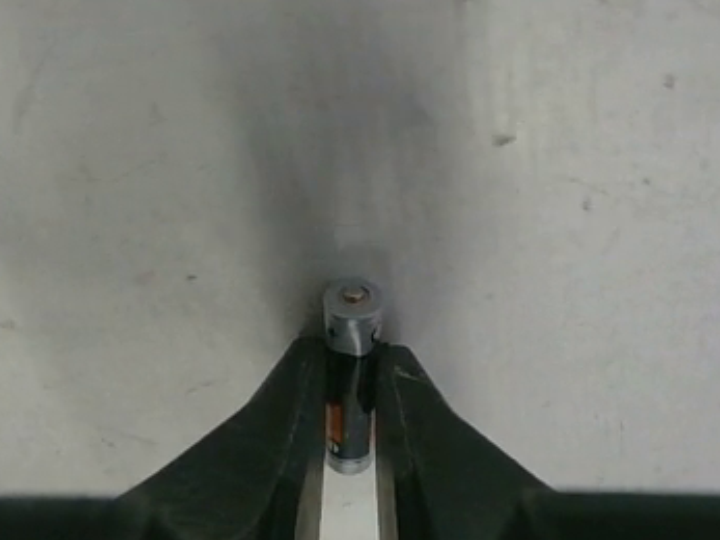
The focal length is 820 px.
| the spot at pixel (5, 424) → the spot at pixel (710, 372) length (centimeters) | 14 |
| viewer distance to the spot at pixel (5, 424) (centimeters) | 16 |
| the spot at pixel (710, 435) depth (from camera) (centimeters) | 18 |
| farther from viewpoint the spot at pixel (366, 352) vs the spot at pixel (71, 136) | spot at pixel (366, 352) |
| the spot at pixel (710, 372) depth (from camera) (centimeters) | 16 |
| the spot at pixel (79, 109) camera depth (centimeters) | 11 |
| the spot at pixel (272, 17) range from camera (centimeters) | 11 |
